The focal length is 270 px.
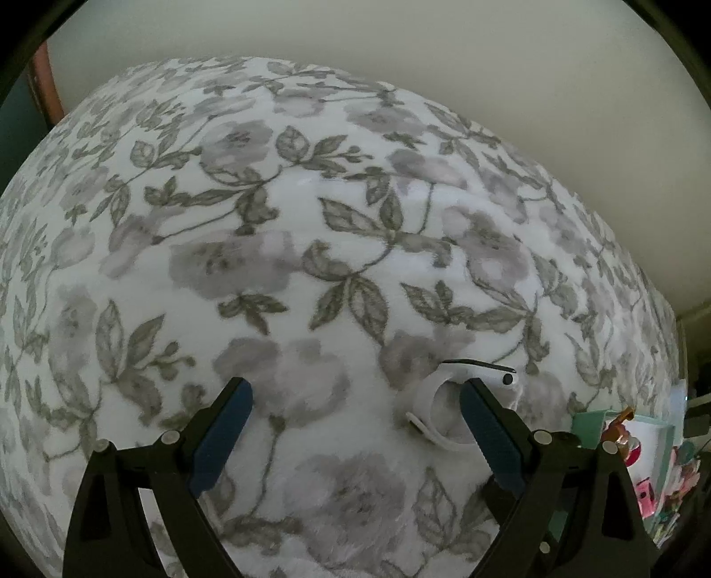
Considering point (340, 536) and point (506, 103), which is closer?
point (340, 536)

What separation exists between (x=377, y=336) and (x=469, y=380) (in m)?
0.05

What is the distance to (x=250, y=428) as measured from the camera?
115 millimetres

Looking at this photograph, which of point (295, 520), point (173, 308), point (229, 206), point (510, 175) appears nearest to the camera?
point (295, 520)

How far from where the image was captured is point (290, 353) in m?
0.13

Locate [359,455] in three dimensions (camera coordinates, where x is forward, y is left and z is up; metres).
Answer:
(0.120, -0.002, -0.073)

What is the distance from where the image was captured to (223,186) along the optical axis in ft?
0.52

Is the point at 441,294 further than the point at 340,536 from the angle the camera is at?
Yes

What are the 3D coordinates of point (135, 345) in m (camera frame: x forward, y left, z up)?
(0.115, 0.121, -0.022)

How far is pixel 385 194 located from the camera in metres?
0.17

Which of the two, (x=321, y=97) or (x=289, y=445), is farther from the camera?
(x=321, y=97)

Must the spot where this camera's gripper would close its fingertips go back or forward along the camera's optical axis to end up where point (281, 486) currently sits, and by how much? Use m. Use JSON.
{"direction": "back", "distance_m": 0.023}

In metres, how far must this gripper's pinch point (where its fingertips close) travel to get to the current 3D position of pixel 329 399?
0.02

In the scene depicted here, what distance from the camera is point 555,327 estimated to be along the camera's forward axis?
16.4 centimetres

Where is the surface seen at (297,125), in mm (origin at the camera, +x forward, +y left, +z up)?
(191, 47, 152)

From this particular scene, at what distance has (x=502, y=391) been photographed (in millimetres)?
114

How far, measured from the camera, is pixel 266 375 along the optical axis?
12.6 cm

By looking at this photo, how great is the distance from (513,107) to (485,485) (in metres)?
0.38

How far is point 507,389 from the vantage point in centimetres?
11.4

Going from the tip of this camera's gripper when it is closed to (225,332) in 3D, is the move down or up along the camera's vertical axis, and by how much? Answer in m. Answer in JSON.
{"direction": "up", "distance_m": 0.021}

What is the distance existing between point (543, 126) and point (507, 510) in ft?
1.28

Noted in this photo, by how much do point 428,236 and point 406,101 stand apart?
7.41 inches

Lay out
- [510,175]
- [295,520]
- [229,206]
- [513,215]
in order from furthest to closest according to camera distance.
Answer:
[510,175], [513,215], [229,206], [295,520]

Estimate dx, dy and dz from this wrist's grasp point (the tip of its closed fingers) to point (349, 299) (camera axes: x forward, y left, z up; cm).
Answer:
(1.5, 0.3, 3.8)

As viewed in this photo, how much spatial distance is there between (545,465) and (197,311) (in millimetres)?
162

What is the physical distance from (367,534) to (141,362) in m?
0.15

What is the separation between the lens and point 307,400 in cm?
12.5
